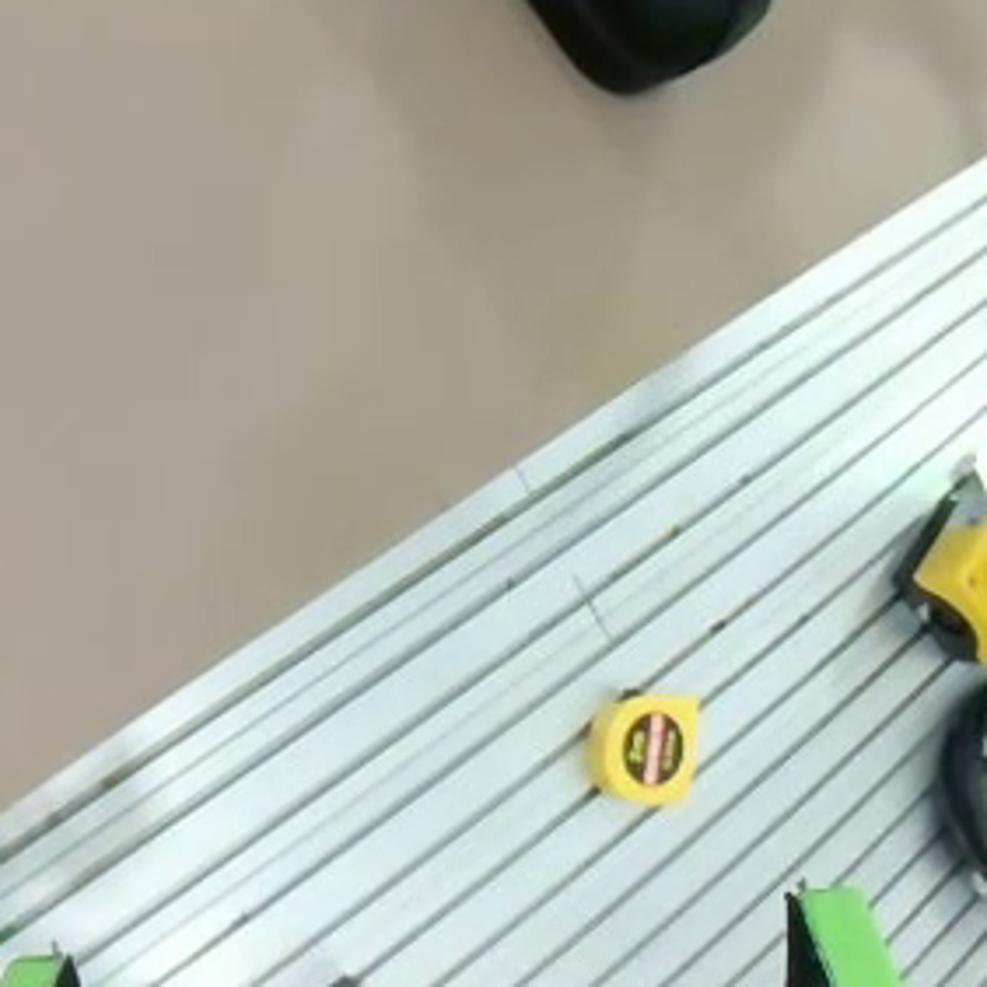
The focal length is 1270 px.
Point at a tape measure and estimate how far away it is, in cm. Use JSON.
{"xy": [645, 743], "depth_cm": 66.0}
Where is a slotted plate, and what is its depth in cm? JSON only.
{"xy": [453, 684], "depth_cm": 63.8}
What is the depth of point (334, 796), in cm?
61.2
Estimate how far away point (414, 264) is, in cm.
48.4
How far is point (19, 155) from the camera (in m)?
0.42
